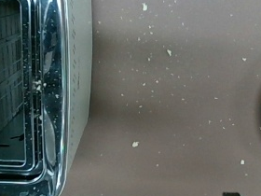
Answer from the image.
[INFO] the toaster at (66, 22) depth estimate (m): 0.280
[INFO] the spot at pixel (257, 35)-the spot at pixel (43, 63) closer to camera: spot at pixel (43, 63)
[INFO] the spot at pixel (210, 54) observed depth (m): 0.463
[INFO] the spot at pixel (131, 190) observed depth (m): 0.527
